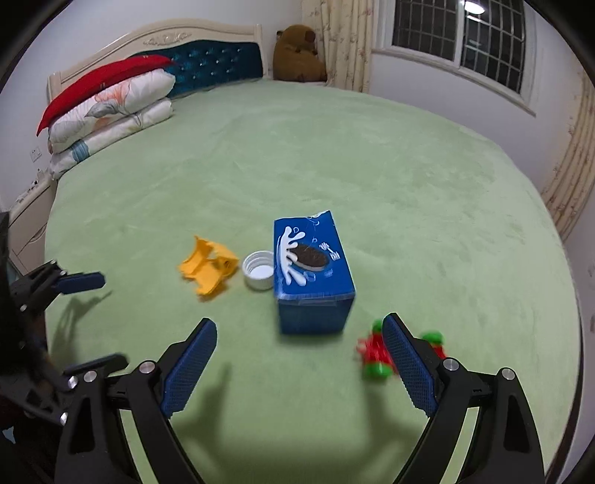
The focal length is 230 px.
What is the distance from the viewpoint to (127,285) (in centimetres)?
19.5

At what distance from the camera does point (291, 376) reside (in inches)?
5.80

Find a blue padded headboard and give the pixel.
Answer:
(208, 63)

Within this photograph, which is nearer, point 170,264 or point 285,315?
point 285,315

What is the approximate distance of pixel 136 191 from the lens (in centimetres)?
33.3

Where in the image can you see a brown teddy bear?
(298, 52)

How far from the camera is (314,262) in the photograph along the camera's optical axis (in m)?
0.149

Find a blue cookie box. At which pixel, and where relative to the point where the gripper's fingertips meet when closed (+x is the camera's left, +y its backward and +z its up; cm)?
[311, 272], offset (-0.6, -1.5, 2.6)

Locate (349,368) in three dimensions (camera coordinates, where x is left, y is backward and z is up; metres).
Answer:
(-0.036, -0.150, -0.081)

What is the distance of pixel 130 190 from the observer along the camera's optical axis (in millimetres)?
337

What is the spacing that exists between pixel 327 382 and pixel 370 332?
53 mm

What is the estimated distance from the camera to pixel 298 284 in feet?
0.453

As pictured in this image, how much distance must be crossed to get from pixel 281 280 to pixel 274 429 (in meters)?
0.101

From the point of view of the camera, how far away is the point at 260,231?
0.255 m

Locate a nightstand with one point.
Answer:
[30,216]

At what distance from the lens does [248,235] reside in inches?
9.81

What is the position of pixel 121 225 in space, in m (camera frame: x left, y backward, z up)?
(0.267, -0.267, 0.047)

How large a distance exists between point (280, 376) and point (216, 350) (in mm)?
53

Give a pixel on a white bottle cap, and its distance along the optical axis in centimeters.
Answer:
(259, 270), 20.6 centimeters

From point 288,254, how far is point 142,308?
0.153 meters

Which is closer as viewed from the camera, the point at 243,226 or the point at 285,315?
the point at 285,315
